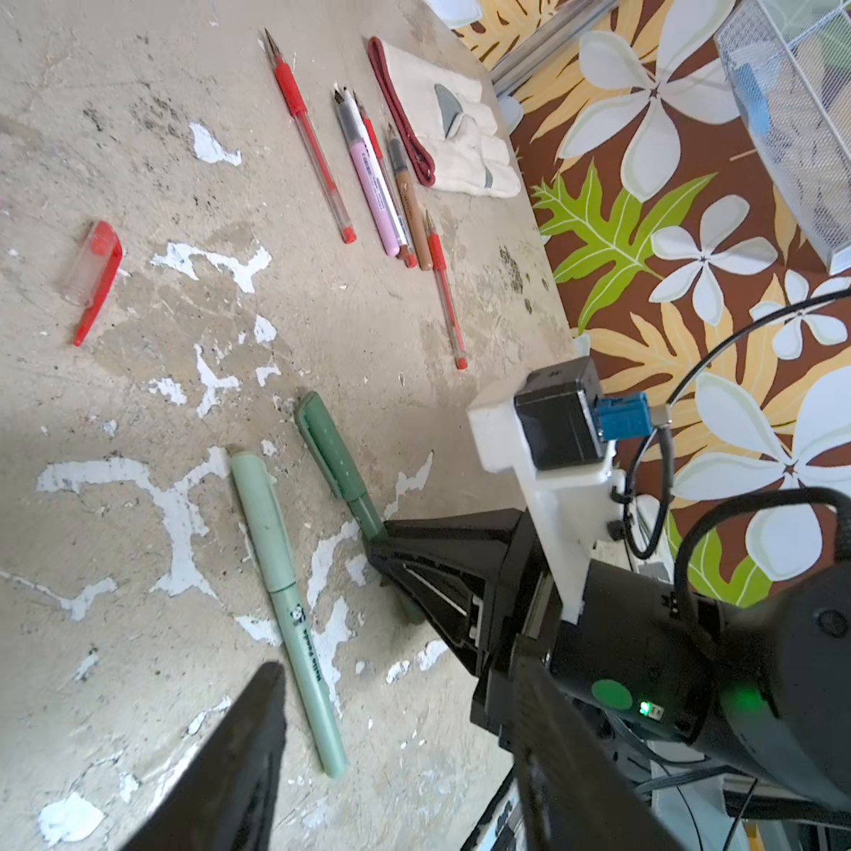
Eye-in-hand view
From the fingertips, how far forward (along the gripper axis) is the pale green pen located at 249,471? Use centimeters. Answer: 11.8 cm
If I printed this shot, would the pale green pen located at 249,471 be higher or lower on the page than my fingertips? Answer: higher
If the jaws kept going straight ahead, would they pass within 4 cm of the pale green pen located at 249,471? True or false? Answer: false
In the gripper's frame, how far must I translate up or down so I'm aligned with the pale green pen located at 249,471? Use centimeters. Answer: 2.5 cm down
